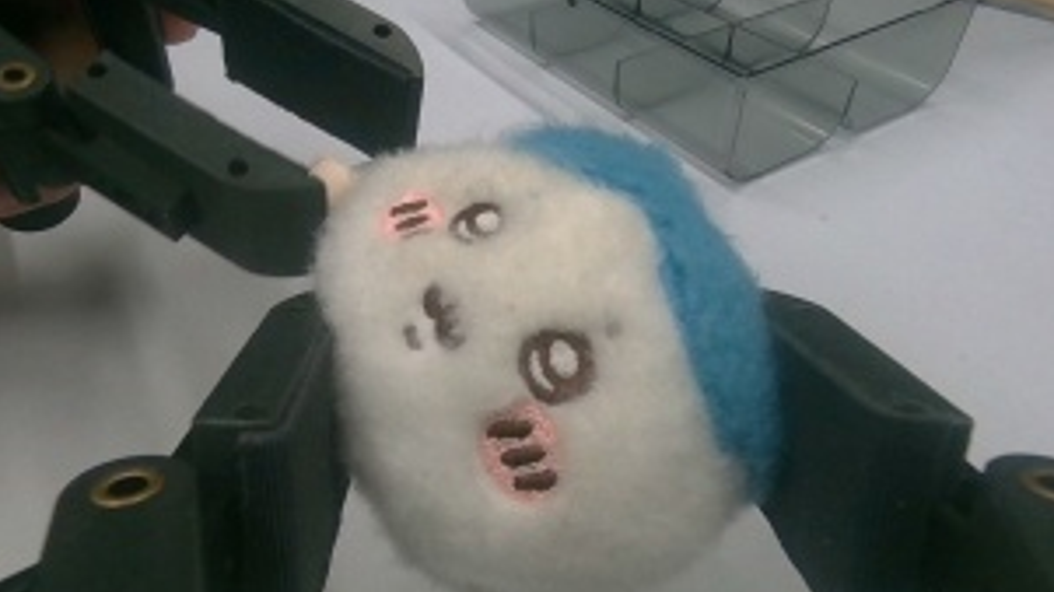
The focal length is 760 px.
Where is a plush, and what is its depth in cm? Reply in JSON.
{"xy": [537, 296], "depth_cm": 7.1}
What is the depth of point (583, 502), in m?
0.074
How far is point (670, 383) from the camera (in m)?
0.072
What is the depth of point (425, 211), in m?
0.081
